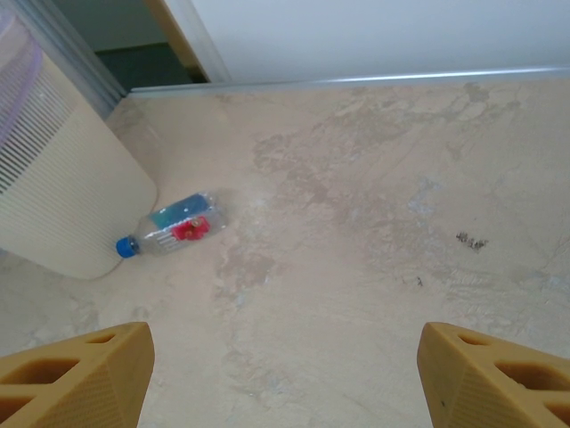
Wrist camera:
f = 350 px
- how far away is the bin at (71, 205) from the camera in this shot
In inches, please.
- 17.7 in
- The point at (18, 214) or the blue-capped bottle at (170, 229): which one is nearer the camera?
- the point at (18, 214)
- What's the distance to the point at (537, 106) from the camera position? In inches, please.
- 18.0 in
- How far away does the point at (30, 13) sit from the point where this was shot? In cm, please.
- 71.0 cm
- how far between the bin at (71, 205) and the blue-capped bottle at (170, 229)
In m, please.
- 0.127 m
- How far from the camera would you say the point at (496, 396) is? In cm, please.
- 6.1 cm
